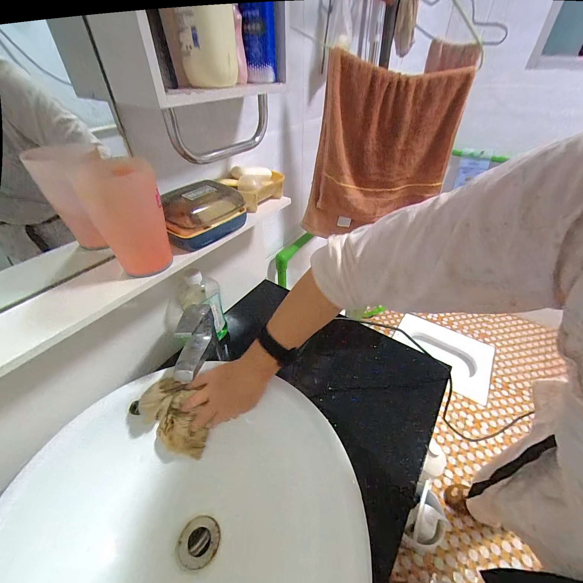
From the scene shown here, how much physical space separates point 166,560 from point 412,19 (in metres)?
1.297

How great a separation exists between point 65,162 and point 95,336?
268mm

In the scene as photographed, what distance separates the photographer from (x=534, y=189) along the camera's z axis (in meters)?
0.188

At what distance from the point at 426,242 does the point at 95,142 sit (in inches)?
29.34

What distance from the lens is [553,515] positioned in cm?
35.0

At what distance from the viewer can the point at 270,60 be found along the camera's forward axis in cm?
42.9

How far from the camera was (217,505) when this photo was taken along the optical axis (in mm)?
463

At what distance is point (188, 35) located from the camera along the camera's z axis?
13.16 inches

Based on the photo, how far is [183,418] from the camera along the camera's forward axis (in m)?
0.469

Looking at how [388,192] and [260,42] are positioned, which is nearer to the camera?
[260,42]

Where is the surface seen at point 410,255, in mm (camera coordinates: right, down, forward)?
(119, -36, 278)

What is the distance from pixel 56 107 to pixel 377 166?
2.337 feet

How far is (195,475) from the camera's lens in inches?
19.12

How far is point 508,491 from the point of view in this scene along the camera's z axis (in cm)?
42.4

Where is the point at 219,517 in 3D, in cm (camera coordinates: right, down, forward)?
(-11.7, 36.8, 45.4)

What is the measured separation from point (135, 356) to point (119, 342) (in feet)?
0.131

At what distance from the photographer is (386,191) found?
690 mm

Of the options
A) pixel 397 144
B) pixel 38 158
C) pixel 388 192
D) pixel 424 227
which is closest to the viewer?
pixel 424 227

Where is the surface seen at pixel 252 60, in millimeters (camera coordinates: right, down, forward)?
(-60, -353, 425)

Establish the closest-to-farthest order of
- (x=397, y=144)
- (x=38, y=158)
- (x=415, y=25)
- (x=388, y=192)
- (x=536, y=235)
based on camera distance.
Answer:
1. (x=536, y=235)
2. (x=38, y=158)
3. (x=397, y=144)
4. (x=388, y=192)
5. (x=415, y=25)

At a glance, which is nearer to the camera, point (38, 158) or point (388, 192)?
point (38, 158)

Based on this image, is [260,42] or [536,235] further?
[260,42]

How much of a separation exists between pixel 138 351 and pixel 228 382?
0.652ft
